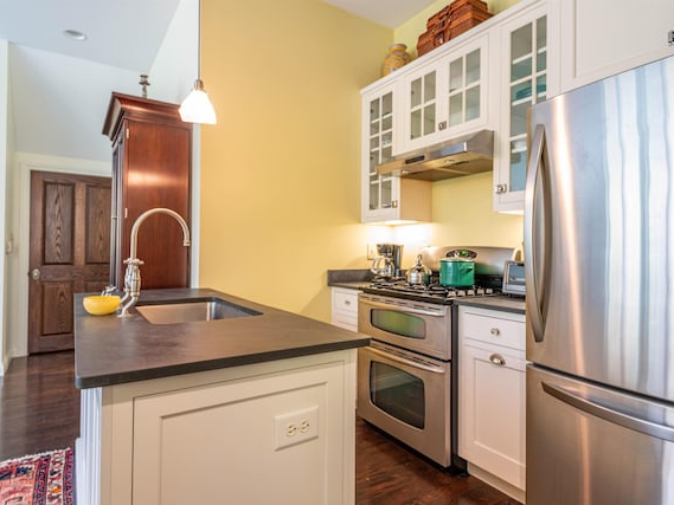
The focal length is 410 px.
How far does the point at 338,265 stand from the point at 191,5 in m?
2.09

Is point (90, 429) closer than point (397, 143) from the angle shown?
Yes

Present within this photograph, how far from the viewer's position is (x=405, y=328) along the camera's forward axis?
7.68 ft

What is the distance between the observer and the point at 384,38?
138 inches

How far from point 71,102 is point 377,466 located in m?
4.38

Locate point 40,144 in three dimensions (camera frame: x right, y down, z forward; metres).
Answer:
(-3.17, -1.15, 4.35)

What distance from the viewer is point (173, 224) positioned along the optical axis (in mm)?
2611

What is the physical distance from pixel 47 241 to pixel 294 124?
3394mm

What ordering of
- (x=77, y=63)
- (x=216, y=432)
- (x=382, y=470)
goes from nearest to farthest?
(x=216, y=432), (x=382, y=470), (x=77, y=63)

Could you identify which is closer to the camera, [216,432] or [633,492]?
[216,432]

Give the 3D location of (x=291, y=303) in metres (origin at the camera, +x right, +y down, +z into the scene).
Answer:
(-0.33, 0.38, 3.00)

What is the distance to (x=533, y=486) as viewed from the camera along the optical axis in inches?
60.1

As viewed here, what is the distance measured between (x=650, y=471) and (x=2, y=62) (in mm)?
5008

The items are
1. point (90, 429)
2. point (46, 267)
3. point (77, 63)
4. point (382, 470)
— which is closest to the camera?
point (90, 429)

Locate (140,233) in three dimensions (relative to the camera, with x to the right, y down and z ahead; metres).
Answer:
(-1.20, -0.12, 2.48)

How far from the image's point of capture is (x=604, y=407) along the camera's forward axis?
4.17 feet

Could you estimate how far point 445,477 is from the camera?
2103 millimetres

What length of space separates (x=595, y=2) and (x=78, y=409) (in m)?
3.94

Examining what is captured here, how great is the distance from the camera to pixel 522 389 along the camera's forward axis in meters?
1.82

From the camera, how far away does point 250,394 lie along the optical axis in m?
1.02

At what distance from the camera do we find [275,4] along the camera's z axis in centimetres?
292

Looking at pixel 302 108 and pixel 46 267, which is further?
pixel 46 267

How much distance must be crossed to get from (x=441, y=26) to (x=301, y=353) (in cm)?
257
